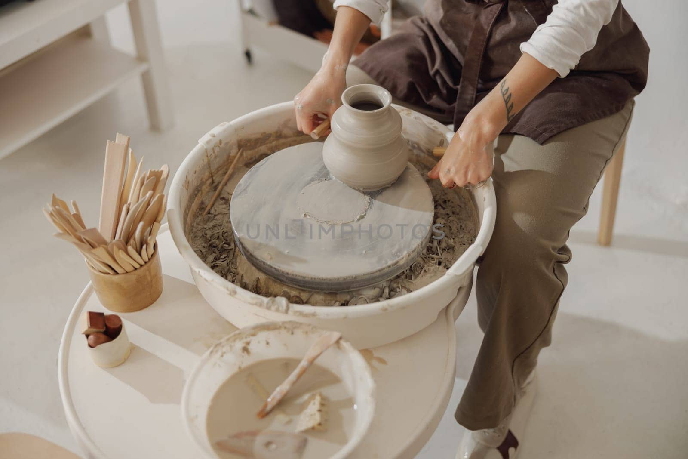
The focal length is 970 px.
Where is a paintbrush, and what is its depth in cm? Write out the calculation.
Pixel: (299, 371)
Edges: (258, 416), (334, 331)
Apparent size = sqrt((334 - 258)^2 + (416 - 331)^2) = 114 px
Actual size ≈ 15.0 cm
Distance from the camera = focal length * actual size / apparent size = 970 * 15.0 / 114 = 127.6 cm
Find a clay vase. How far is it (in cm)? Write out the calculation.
Pixel: (365, 140)
Edges: (365, 84), (367, 189)
Apparent size = sqrt((367 - 365)^2 + (189 - 84)^2) = 105 px
Actual size ≈ 15.5 cm
Distance from the camera = focal length * actual size / apparent size = 970 * 15.5 / 105 = 143.2 cm
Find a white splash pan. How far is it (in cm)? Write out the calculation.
Pixel: (340, 319)
Edges: (175, 179), (467, 297)
Apparent size = sqrt((467 - 175)^2 + (297 - 179)^2) = 315 px
Actual size ≈ 44.8 cm
Distance from the camera = focal length * actual size / apparent size = 970 * 44.8 / 315 = 138.0 cm
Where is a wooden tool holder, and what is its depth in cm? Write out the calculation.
Pixel: (129, 286)
Edges: (96, 294), (161, 278)
Apparent size = sqrt((161 - 96)^2 + (294 - 278)^2) = 67 px
Actual size ≈ 9.9 cm
Distance from the camera = focal length * actual size / apparent size = 970 * 9.9 / 67 = 143.3 cm
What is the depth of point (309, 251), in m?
1.398
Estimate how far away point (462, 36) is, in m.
1.607
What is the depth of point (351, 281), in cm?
137.9
